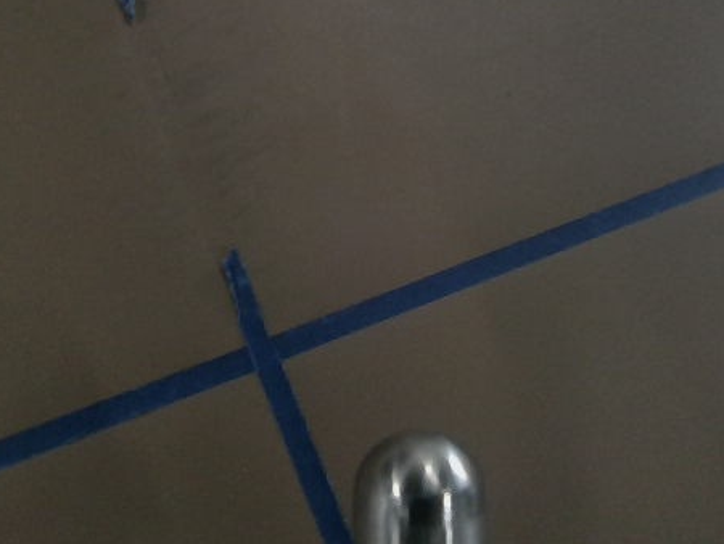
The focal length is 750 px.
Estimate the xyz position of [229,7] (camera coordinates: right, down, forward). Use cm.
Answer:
(-5.4, -10.8, 30.5)

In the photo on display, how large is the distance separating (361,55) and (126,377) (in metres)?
0.156

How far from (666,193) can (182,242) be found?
0.197m

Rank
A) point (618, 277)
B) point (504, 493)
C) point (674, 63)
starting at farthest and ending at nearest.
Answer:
point (674, 63)
point (618, 277)
point (504, 493)

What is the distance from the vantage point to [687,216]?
12.14 inches

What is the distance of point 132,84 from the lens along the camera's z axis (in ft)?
0.959

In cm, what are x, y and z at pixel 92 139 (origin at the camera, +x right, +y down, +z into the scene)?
(-10.2, -5.1, 28.5)

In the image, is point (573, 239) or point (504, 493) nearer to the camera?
point (504, 493)

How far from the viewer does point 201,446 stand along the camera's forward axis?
0.264 metres

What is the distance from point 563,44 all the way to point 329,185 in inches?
4.82

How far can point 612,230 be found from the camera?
0.303 meters

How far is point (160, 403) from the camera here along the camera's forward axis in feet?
0.870

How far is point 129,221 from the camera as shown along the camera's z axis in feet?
0.917

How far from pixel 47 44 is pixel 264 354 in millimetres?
149

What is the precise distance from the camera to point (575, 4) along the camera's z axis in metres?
0.327

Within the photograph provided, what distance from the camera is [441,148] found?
302 mm

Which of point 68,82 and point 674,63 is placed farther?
point 674,63

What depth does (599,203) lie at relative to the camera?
305mm

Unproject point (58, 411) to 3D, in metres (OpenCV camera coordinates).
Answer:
(-0.106, 0.049, 0.262)

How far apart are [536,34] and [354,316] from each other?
0.148 metres

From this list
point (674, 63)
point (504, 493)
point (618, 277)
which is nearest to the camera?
point (504, 493)

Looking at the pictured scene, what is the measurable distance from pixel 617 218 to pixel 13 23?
252mm

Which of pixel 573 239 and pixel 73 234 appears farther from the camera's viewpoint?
pixel 573 239
